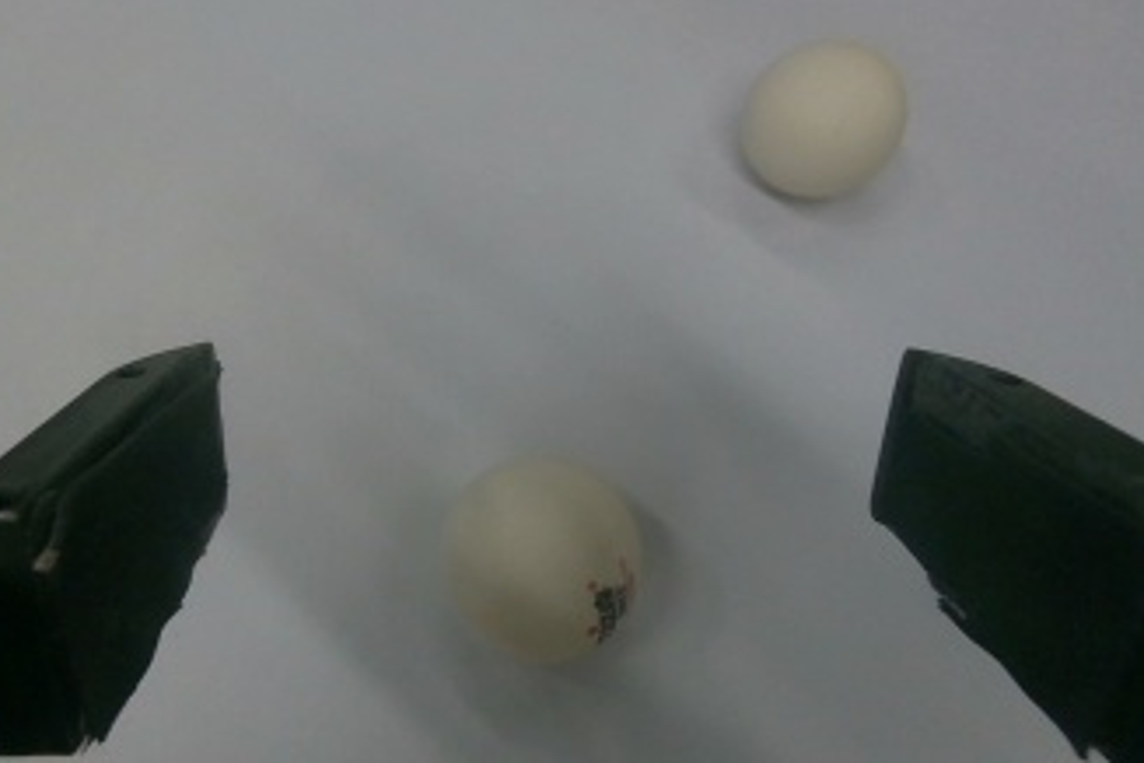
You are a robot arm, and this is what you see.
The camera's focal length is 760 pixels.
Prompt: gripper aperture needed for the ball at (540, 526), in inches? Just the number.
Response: 1.5

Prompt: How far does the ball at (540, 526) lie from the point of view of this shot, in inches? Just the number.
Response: 5.5

